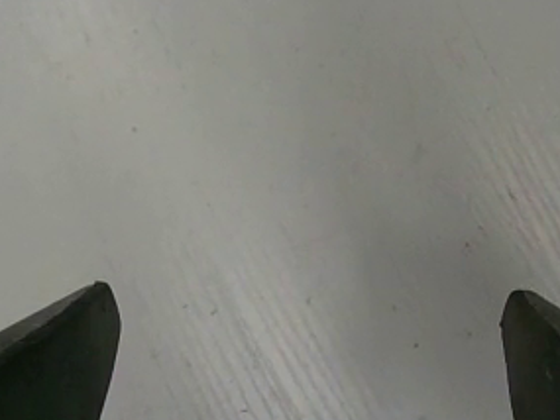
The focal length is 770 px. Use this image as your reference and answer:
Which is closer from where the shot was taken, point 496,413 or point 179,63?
point 496,413

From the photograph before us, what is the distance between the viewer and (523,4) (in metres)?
0.244

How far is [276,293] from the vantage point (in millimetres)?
259

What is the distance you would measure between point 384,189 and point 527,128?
50mm

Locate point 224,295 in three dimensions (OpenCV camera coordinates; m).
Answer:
(-0.018, 0.029, 0.264)

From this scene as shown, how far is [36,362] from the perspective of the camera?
0.373 ft

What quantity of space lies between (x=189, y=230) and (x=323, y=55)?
75mm

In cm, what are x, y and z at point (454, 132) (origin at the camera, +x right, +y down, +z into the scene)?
(5.7, -2.5, 24.7)

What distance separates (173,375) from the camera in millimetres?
267

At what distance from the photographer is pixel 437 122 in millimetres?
249

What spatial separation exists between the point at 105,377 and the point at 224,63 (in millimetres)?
149

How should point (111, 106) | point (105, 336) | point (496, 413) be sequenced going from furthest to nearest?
point (111, 106)
point (496, 413)
point (105, 336)

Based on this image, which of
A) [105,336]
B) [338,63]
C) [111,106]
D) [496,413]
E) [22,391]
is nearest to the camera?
[22,391]

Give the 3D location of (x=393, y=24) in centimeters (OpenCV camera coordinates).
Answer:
(3.8, -6.2, 25.5)

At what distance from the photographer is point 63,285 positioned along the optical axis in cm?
28.0

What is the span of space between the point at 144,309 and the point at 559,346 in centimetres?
18.5

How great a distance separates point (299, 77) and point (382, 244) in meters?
0.063

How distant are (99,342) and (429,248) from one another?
0.133m

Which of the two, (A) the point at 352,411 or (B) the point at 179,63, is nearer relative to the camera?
(A) the point at 352,411

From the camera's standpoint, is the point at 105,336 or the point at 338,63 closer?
the point at 105,336

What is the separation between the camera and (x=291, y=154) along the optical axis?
26.1 cm

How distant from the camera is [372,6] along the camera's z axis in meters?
0.257

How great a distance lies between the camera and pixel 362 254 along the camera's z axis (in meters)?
0.252
